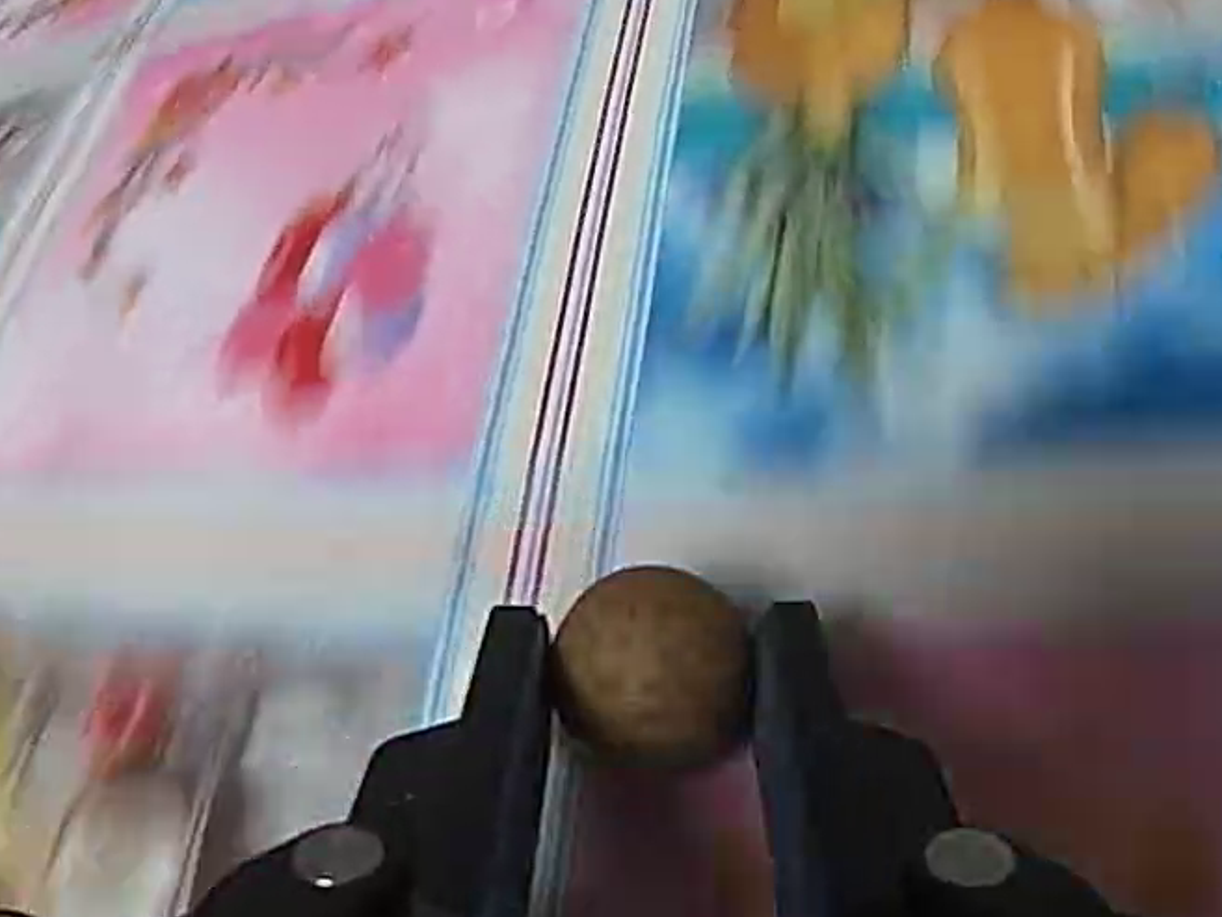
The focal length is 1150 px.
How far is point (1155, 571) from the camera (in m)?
0.119
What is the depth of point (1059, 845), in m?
0.105
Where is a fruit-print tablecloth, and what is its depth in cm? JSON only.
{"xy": [1029, 343], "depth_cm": 14.1}
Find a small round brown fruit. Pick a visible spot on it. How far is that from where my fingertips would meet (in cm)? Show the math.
Where the fingertips would meet: pixel (650, 674), depth ≈ 12.9 cm
Small round brown fruit: pixel (651, 668), depth ≈ 10.6 cm
Forward = object depth - fingertip depth = 10.6 - 12.9 = -2.3 cm
Right of the fingertips ≈ 0.0 cm
Down from the fingertips ≈ -0.7 cm
Distance = sqrt(forward^2 + right^2 + down^2) = sqrt((-2.3)^2 + 0.0^2 + (-0.7)^2) = 2.4 cm
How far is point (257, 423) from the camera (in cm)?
17.2
